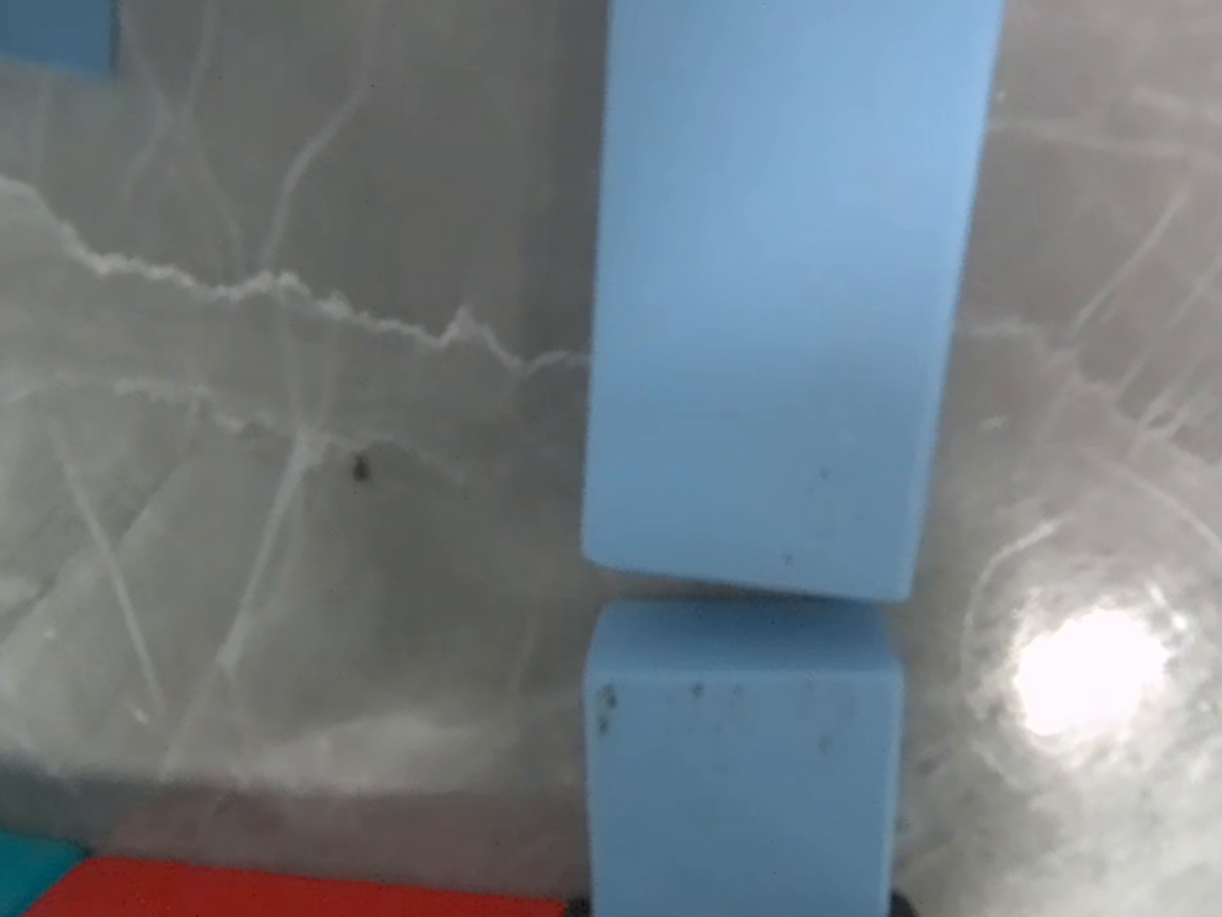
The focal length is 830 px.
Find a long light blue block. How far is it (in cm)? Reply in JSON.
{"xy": [747, 703], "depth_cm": 7.5}
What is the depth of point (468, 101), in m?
0.078
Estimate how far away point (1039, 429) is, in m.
0.082
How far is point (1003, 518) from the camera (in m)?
0.085
